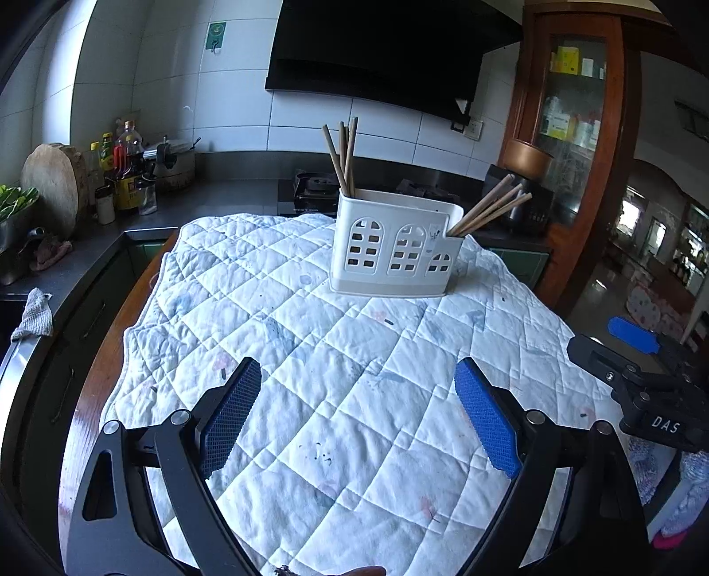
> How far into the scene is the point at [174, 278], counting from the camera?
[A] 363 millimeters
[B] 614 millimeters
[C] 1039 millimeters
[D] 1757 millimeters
[A]
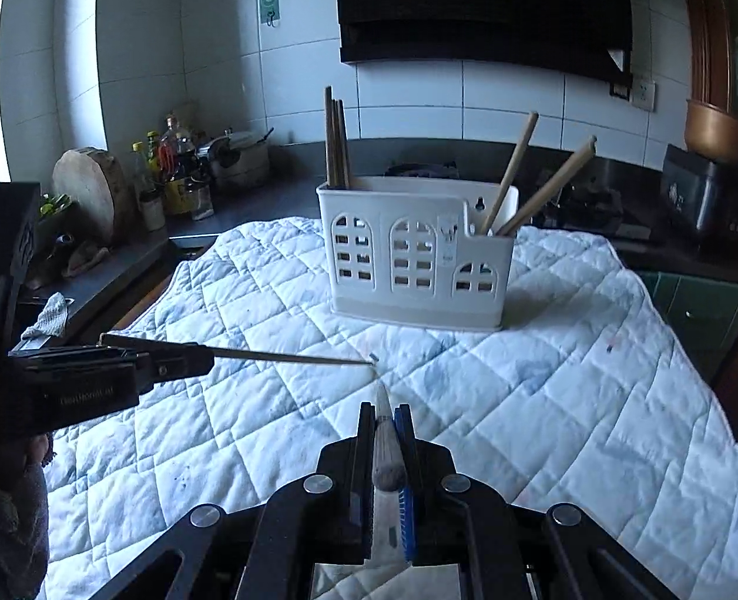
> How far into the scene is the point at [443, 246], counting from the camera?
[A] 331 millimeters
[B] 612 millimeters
[A]
